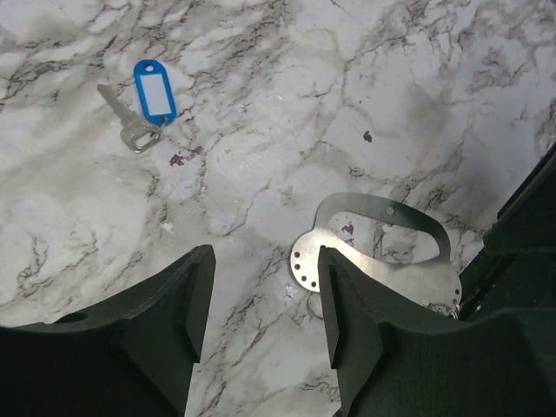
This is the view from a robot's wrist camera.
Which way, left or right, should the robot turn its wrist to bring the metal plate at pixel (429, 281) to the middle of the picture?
right
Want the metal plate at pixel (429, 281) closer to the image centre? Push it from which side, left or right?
right
